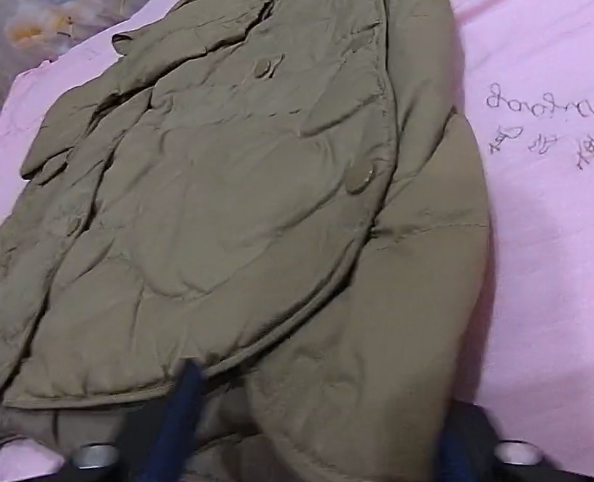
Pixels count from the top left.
Operator: Do you think the spot at 578,148 or the spot at 117,476 is closer to the camera?
Robot: The spot at 117,476 is in front.
Operator: Depth reading at the spot at 123,474? A rough figure will do.
Robot: It's 0.07 m away.
Operator: Can you estimate how far the spot at 271,76 is from the spot at 123,474? A rough figure will do.
Robot: Close to 0.21 m.
Operator: What's farther from the viewpoint: the spot at 23,377 or the spot at 317,465?
Robot: The spot at 23,377 is the more distant one.
Operator: Would you say the spot at 271,76 or the spot at 96,480 is farther from the camera?
Robot: The spot at 271,76, by depth.
Operator: How long would a straight line from the spot at 578,148 to the spot at 317,465 be? A rough figure will do.
Robot: Approximately 0.13 m.
Operator: How far would I have to move to get from the spot at 23,377 to the spot at 96,480 in a straight line? A rough figure will do.
Robot: I get 0.17 m.
